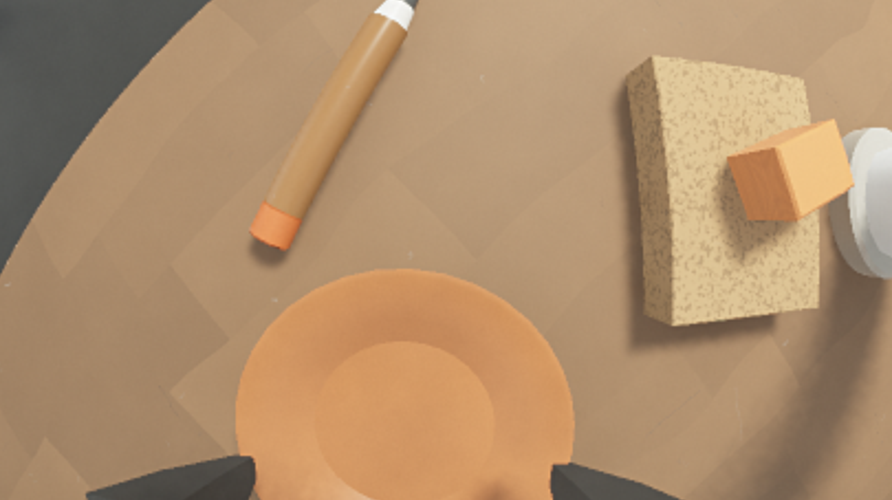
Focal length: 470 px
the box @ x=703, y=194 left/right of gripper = right
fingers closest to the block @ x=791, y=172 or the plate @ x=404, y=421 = plate
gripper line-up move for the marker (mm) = 26 left; 131 up
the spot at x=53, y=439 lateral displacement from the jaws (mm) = 222 left
